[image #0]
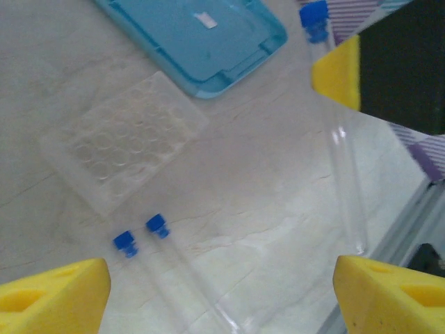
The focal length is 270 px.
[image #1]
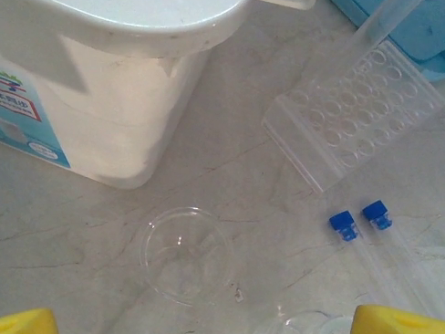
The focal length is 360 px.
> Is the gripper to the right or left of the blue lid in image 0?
right
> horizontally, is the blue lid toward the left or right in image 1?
right
